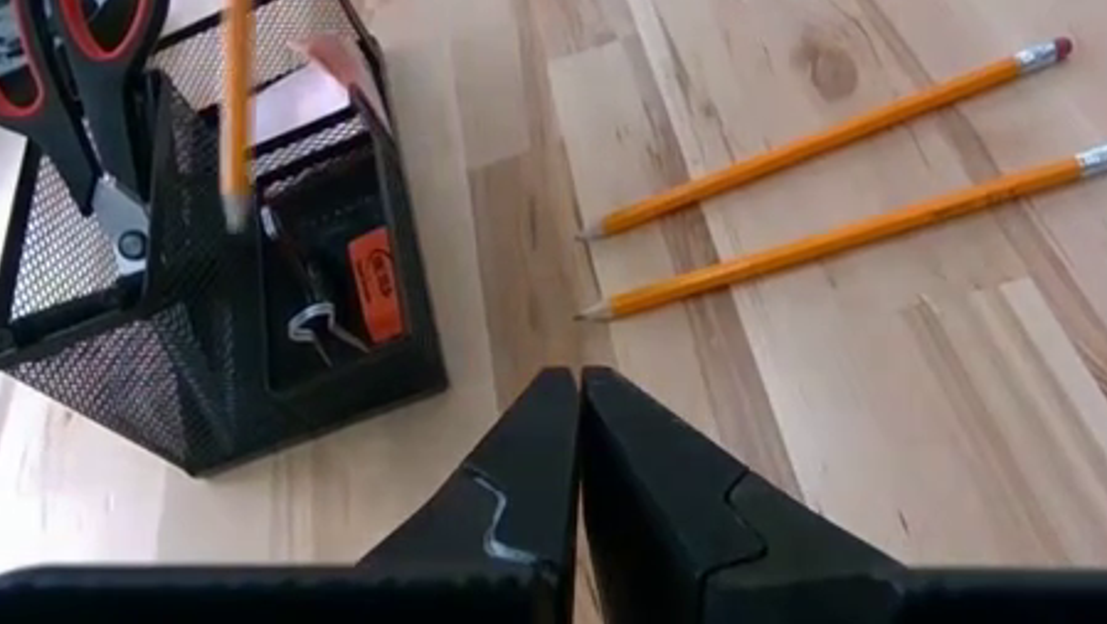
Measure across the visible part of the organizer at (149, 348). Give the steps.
Actual size ≈ 13.8 cm
Edge pixels: (139, 442), (318, 121)
Size in the image = √((318 − 139)² + (442 − 121)²) = 368 px
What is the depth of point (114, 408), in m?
0.256
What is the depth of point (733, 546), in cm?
6.1
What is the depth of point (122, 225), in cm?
26.9
